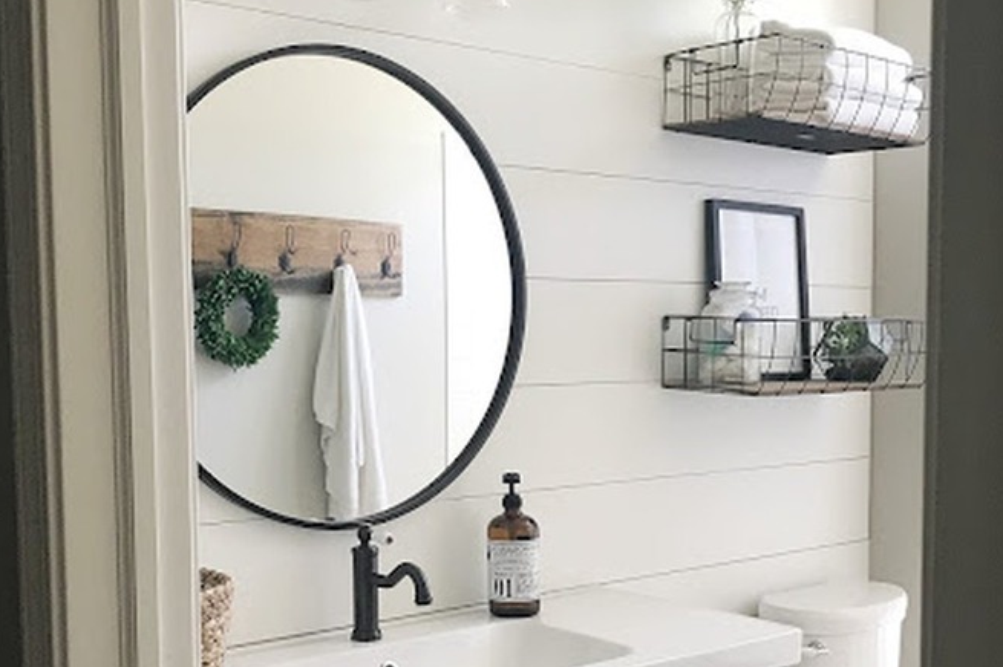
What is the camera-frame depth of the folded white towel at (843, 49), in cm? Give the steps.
Opposite edges: (764, 21), (917, 77)
True size across the line of sight ≈ 30.6 cm
Size in the image = √((917 - 764)² + (77 - 21)²) = 163 px
Focal length ≈ 1390 px
Depth = focal length · true size / size in the image = 1390 · 30.6 / 163 = 260.9 cm
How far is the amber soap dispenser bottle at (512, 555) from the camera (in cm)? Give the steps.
Opposite edges: (512, 472), (513, 619)
True size across the line of sight ≈ 25.2 cm
Size in the image = √((513 - 512)² + (619 - 472)²) = 147 px
Depth = focal length · true size / size in the image = 1390 · 25.2 / 147 = 238.3 cm
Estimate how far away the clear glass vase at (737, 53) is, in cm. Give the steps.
Opposite edges: (744, 2), (724, 121)
True size across the line of sight ≈ 22.9 cm
Size in the image = √((744 - 724)² + (121 - 2)²) = 121 px
Depth = focal length · true size / size in the image = 1390 · 22.9 / 121 = 263.1 cm
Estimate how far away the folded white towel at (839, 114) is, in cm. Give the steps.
Opposite edges: (754, 108), (925, 107)
True size across the line of sight ≈ 33.0 cm
Size in the image = √((925 - 754)² + (108 - 107)²) = 171 px
Depth = focal length · true size / size in the image = 1390 · 33.0 / 171 = 268.2 cm
